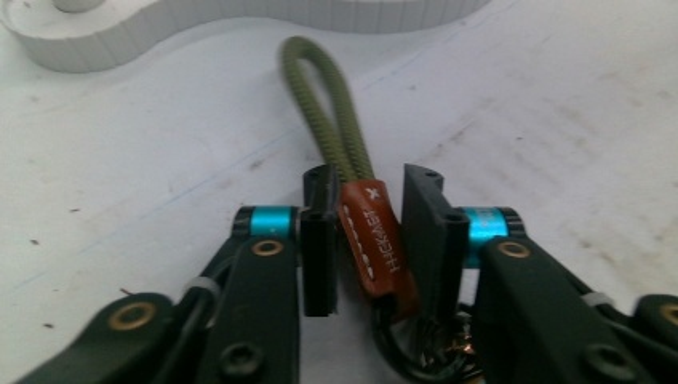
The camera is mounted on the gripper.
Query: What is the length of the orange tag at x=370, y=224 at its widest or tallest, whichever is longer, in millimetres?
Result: 37mm
